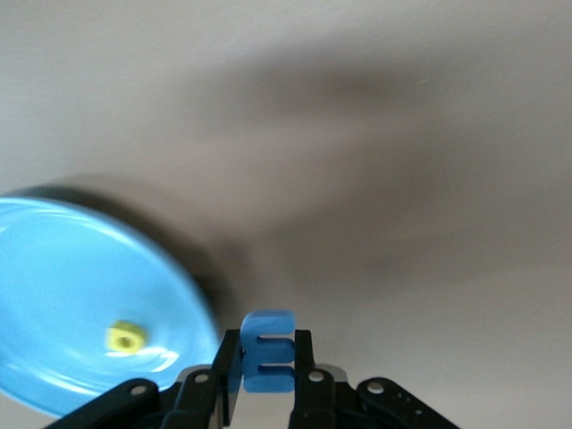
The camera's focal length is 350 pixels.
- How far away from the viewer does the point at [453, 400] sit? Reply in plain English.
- Depth: 24.8 centimetres.
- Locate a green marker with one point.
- I can't see the green marker here.
